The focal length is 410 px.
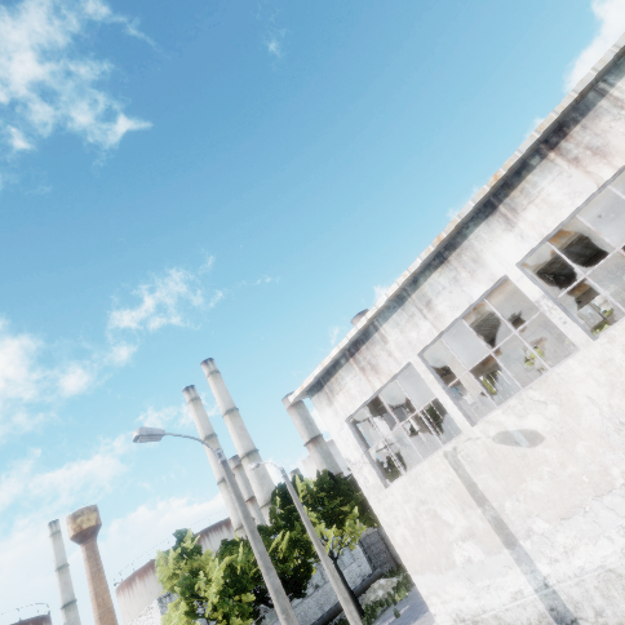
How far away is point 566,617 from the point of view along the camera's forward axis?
36.4ft

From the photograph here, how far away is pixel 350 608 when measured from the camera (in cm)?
1883

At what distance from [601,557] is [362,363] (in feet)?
26.2

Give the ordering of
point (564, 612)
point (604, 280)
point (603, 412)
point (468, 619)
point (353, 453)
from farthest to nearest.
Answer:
point (604, 280)
point (353, 453)
point (468, 619)
point (564, 612)
point (603, 412)

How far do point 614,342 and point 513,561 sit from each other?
6.56 meters

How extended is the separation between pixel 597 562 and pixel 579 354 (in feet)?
16.3

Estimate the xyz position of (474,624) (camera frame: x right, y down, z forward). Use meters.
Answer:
(4.71, 8.95, 12.78)

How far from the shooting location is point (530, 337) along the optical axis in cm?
2814

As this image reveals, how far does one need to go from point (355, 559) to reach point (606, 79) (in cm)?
4120

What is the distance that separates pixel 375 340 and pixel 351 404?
2.67 metres

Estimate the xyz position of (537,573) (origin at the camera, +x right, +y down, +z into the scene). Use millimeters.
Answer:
(5928, 6793, 11485)

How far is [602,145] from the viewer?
32.0ft

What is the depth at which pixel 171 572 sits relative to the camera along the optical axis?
25642mm

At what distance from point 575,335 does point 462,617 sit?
29.7ft

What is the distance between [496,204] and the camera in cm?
1154

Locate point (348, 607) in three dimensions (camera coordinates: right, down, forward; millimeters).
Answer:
(1549, 12560, 18855)

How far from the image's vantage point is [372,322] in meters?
14.7

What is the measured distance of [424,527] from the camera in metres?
13.7

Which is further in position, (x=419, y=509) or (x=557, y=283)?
(x=557, y=283)

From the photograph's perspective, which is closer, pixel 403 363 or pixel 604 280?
pixel 403 363

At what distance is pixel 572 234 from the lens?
42.0 feet

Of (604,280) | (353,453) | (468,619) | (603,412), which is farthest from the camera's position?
(604,280)

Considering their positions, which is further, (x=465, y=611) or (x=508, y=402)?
(x=465, y=611)
